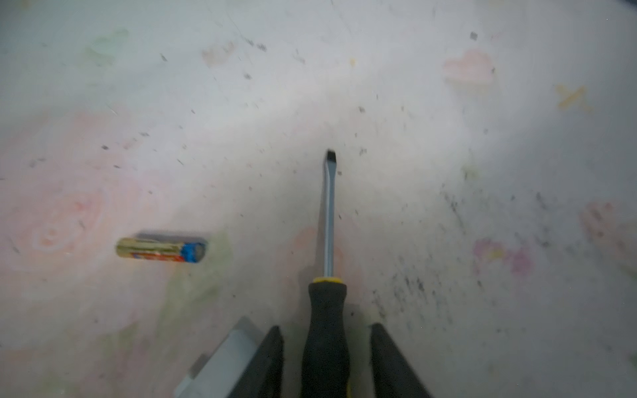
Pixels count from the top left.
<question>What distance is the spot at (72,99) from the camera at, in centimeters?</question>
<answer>Roughly 16.9 cm.</answer>
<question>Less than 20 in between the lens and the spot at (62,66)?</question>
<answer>Yes.</answer>
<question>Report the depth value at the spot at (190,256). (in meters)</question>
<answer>Roughly 0.112 m.</answer>
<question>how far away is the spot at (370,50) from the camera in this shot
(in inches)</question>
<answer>Roughly 6.9 in.</answer>
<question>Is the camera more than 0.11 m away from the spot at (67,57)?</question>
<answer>Yes.</answer>
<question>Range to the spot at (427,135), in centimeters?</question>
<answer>Roughly 14.4 cm.</answer>
